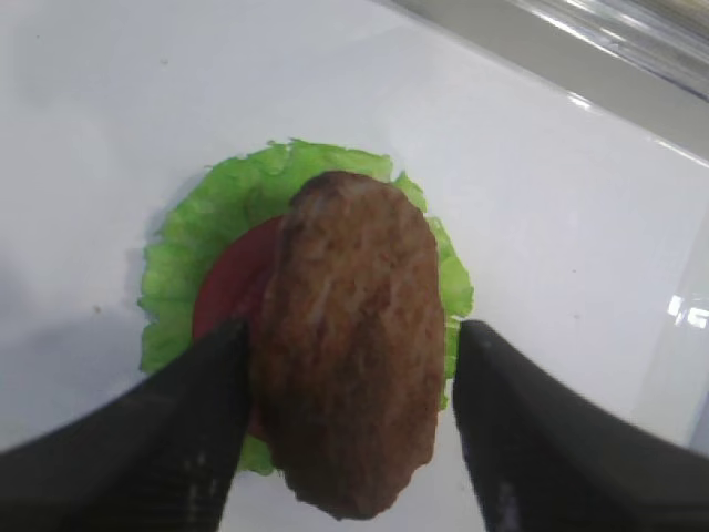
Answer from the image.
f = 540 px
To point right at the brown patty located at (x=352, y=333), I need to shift 0.001 meters left and 0.011 meters up.
